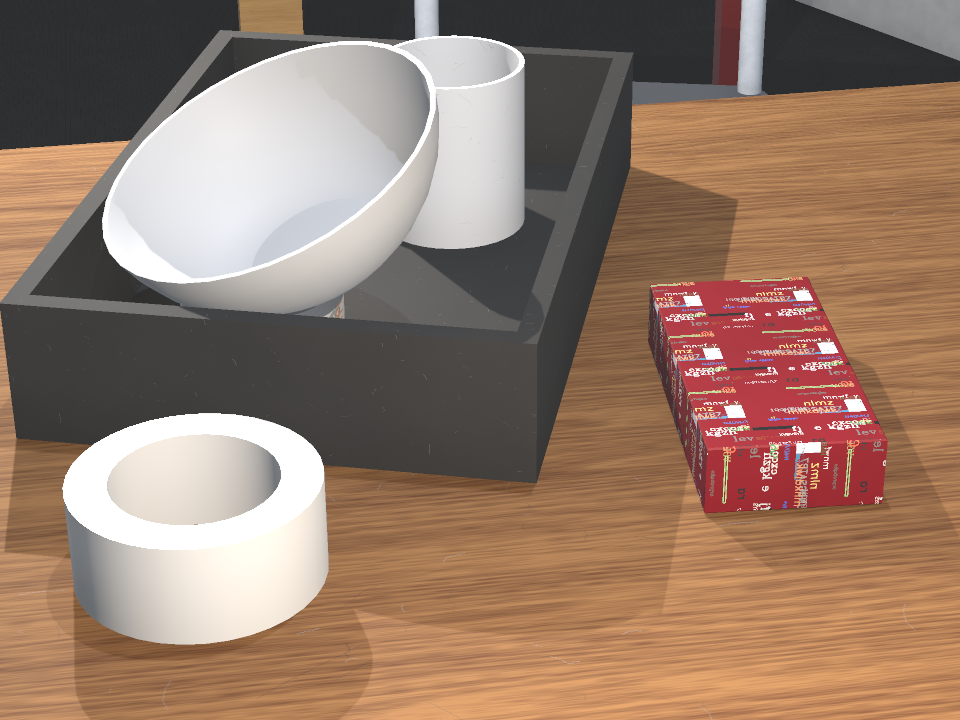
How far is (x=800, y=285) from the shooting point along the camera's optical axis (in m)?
1.156

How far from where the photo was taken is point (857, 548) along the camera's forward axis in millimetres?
1002

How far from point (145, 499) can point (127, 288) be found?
235mm

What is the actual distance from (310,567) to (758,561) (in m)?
0.201

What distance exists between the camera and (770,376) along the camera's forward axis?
1070mm

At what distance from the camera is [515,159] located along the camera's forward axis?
127.0 cm

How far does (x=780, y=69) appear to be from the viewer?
391.2cm

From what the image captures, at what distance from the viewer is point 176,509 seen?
101.8cm

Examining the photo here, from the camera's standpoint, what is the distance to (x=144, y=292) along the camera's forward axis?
48.33 inches

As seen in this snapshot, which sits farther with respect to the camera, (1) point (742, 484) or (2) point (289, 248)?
(2) point (289, 248)

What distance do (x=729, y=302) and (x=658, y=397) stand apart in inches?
2.49

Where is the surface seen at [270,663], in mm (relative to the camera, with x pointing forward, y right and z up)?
(930, -88, -127)

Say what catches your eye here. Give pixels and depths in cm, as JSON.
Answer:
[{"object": "bowl", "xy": [280, 180], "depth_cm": 118.9}]

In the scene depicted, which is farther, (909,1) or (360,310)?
(909,1)

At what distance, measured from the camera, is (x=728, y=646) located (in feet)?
3.075

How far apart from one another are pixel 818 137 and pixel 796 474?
1.471ft

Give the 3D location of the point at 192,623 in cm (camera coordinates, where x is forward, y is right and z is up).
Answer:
(93.7, -12.2, -11.1)

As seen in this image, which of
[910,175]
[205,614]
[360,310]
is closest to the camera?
[205,614]
